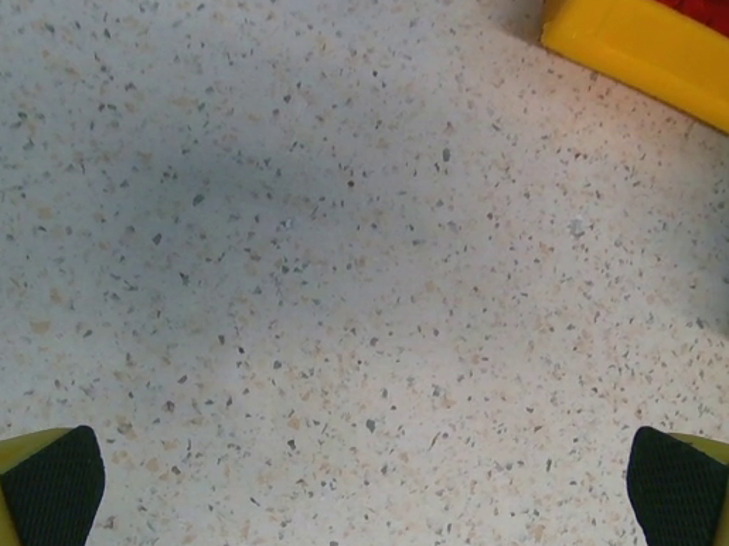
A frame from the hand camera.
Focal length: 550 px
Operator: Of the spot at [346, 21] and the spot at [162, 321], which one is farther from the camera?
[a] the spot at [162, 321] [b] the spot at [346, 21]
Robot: b
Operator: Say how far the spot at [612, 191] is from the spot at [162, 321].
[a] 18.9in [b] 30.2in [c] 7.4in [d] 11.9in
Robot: c
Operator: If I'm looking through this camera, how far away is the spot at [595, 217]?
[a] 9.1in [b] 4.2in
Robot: a
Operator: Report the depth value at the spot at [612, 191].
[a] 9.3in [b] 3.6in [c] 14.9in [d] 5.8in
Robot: a
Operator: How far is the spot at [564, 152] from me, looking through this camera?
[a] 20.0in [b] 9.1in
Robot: b
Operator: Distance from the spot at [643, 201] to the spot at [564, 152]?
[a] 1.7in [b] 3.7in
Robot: a
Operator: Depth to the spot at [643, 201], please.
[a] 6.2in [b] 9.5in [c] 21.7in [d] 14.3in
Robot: b
